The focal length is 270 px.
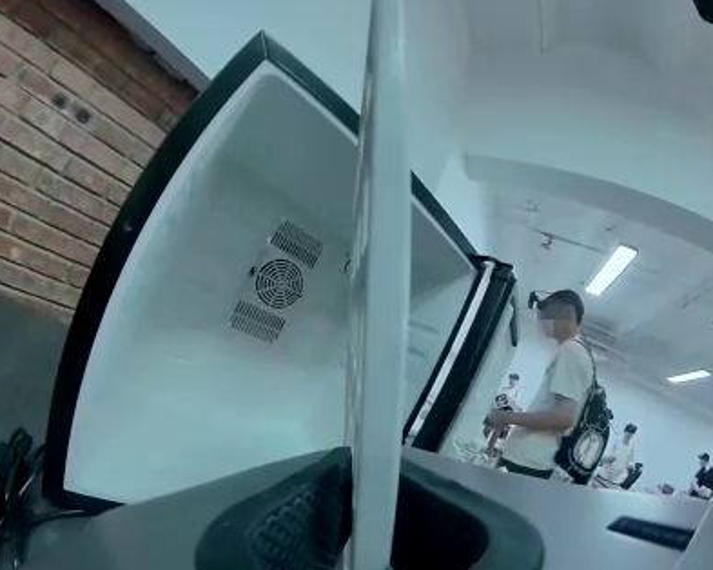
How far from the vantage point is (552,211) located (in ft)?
8.26

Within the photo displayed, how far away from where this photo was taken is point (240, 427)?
0.40 metres

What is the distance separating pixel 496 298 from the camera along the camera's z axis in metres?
0.36

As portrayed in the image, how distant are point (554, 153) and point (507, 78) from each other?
2.214ft

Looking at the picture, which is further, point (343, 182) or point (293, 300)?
point (293, 300)

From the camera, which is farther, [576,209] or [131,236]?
[576,209]

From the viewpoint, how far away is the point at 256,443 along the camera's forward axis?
1.243 feet

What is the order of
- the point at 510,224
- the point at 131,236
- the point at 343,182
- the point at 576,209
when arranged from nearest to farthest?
the point at 131,236, the point at 343,182, the point at 576,209, the point at 510,224

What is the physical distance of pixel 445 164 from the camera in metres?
1.31

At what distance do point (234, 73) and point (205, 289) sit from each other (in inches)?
11.37

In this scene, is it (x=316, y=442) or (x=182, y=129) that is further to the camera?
(x=316, y=442)

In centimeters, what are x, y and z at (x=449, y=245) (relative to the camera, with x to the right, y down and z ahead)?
(12.3, -5.3, 35.5)

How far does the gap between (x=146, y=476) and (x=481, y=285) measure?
475mm

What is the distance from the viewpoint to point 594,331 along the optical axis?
347.2 centimetres

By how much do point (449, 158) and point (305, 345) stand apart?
1272mm

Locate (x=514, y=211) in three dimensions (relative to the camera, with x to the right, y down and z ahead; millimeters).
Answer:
(1788, -866, 2856)

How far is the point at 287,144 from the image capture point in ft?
0.92

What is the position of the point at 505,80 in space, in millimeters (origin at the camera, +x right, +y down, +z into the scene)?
(896, -1264, 1367)

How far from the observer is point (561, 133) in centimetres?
111.6

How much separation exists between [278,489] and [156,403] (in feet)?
1.29

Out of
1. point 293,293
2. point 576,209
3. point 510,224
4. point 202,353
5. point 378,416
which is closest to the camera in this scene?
point 378,416

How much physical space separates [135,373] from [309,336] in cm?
28.8

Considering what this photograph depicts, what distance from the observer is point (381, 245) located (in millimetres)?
67
